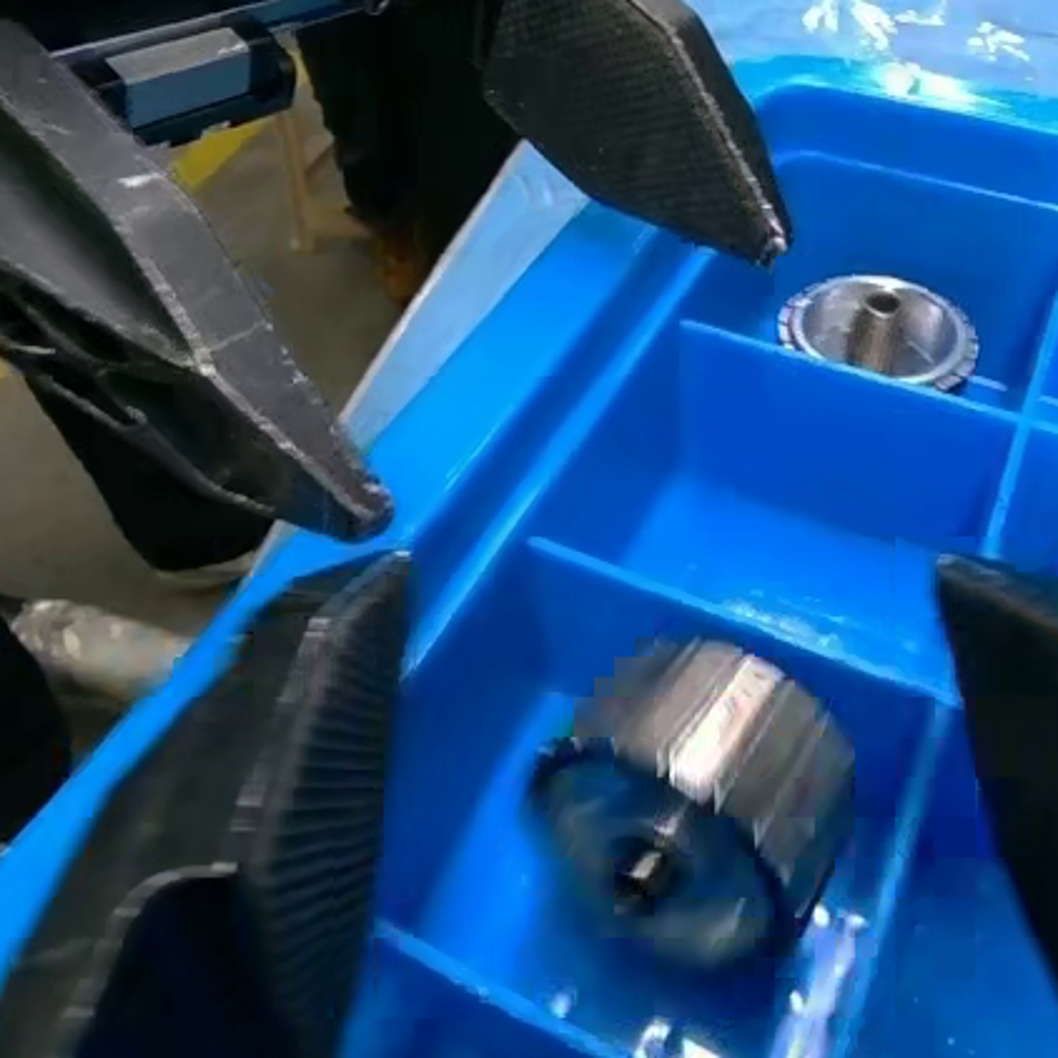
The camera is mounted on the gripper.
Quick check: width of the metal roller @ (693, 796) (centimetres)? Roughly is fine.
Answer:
3 centimetres.
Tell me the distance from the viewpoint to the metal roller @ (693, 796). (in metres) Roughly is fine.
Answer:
0.11 metres.
